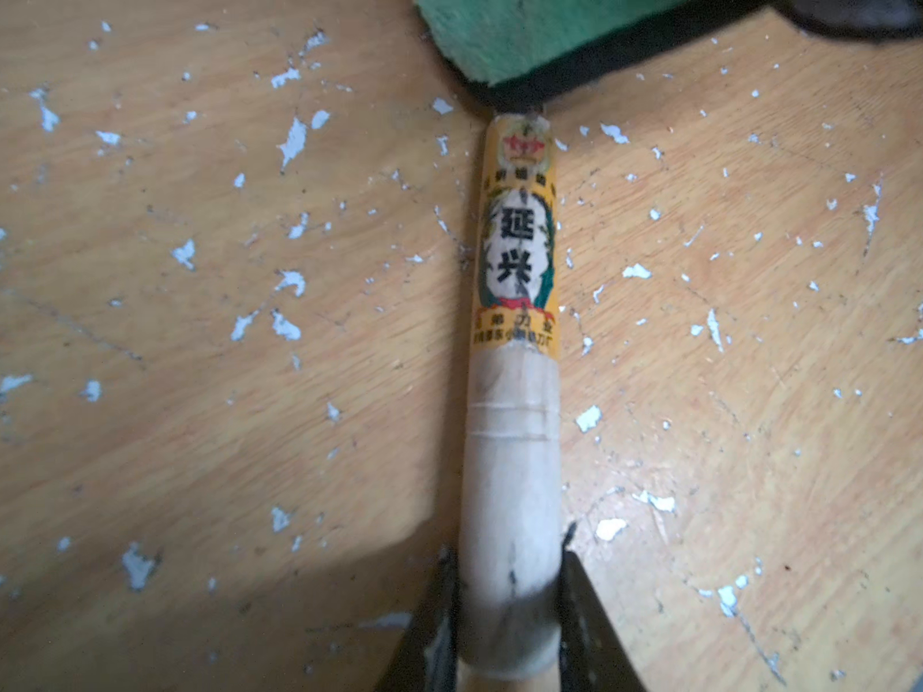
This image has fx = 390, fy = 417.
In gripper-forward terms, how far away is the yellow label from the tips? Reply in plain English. The approach depth from the fingertips to the yellow label is about 1.6 inches.
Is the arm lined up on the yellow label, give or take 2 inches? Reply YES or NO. NO
